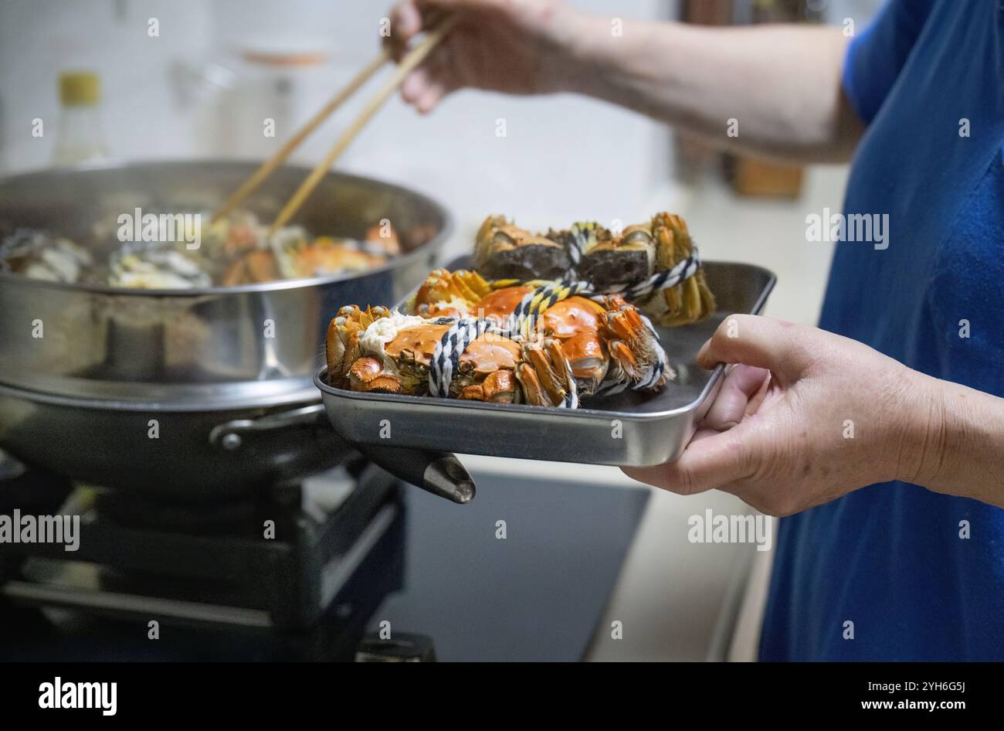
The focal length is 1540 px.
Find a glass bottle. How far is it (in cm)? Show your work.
Location: (79, 120)
Edges: (77, 164), (80, 71)
Span in the image = sqrt((80 - 77)**2 + (164 - 71)**2) = 93 px
Actual span ~ 7.3 cm
Distance = focal length * actual span / span in the image = 1540 * 7.3 / 93 = 120.9 cm
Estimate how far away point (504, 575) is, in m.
0.982
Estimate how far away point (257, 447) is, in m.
0.866
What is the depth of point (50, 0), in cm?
126.8
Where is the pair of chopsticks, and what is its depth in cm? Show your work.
Location: (345, 136)
Edges: (213, 222), (458, 15)
Span in the image = sqrt((458 - 213)**2 + (222 - 15)**2) = 321 px
Actual span ~ 21.0 cm
Distance = focal length * actual span / span in the image = 1540 * 21.0 / 321 = 100.7 cm
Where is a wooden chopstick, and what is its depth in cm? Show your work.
Location: (364, 117)
Edges: (268, 232), (455, 13)
Span in the image = sqrt((455 - 268)**2 + (232 - 13)**2) = 288 px
Actual span ~ 18.4 cm
Distance = focal length * actual span / span in the image = 1540 * 18.4 / 288 = 98.4 cm
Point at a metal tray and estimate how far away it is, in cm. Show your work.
Location: (563, 429)
Edges: (351, 441), (760, 308)
Span in the image = sqrt((760 - 351)**2 + (441 - 308)**2) = 430 px
Actual span ~ 19.3 cm
Distance = focal length * actual span / span in the image = 1540 * 19.3 / 430 = 69.1 cm
